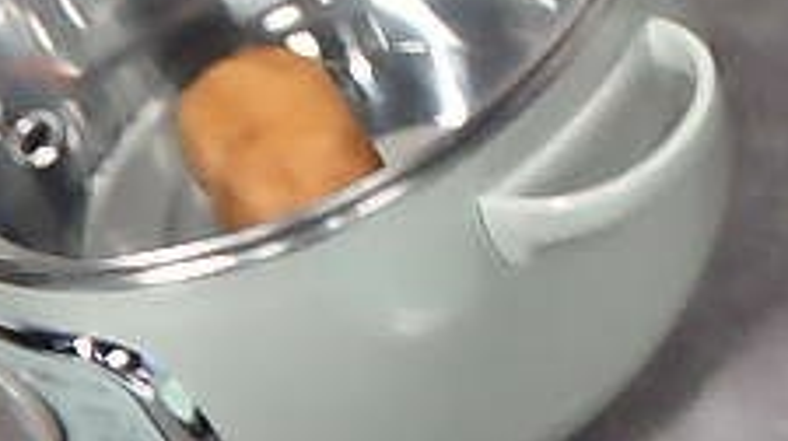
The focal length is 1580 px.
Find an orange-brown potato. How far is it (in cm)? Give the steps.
Pixel: (271, 131)
Edges: (193, 173), (340, 92)
Apparent size = √((340 − 193)² + (173 − 92)²) = 168 px
True size ≈ 5.1 cm
Depth = focal length × true size / apparent size = 1580 × 5.1 / 168 = 48.0 cm
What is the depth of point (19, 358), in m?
0.422
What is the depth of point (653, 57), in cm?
40.9
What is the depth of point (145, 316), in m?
0.395
